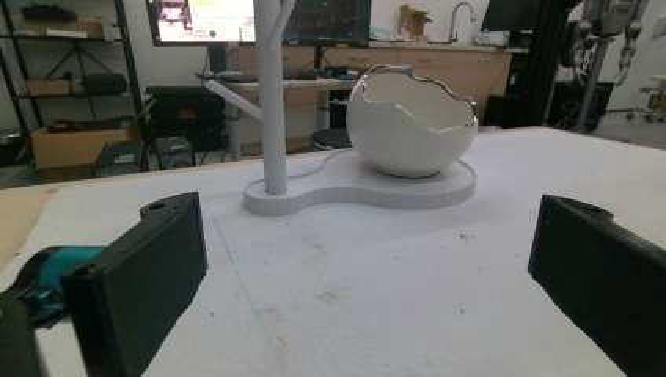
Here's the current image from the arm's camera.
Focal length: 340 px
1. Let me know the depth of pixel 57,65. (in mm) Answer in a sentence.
Along the camera's viewing axis, pixel 57,65 is 2508mm out.
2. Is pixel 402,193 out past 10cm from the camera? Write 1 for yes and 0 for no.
1
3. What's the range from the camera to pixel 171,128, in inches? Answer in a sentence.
Pixel 171,128 lies at roughly 94.1in from the camera.
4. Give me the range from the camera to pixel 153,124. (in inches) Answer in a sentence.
Pixel 153,124 lies at roughly 93.6in from the camera.
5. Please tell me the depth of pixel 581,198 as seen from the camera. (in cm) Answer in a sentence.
Relative to the camera, pixel 581,198 sits at a depth of 34.7cm.
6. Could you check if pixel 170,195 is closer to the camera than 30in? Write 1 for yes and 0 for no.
1
